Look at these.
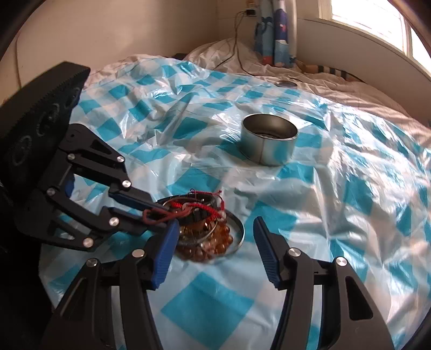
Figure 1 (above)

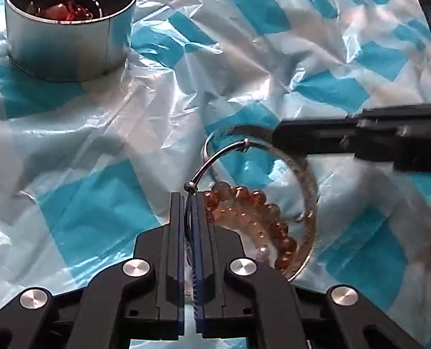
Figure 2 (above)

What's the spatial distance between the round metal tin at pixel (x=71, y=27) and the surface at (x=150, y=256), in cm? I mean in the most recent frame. 15
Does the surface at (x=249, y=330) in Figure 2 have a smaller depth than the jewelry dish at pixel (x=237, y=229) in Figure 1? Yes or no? Yes.
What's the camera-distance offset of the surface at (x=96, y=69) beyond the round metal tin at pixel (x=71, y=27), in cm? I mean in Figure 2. 4
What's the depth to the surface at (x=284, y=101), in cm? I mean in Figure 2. 25
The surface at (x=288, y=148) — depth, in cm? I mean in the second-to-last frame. 24
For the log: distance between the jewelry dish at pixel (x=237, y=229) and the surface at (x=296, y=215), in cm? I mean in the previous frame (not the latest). 7
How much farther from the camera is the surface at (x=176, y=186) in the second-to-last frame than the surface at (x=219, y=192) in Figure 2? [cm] 4
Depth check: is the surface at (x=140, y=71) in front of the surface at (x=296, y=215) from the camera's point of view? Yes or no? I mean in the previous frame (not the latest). No.
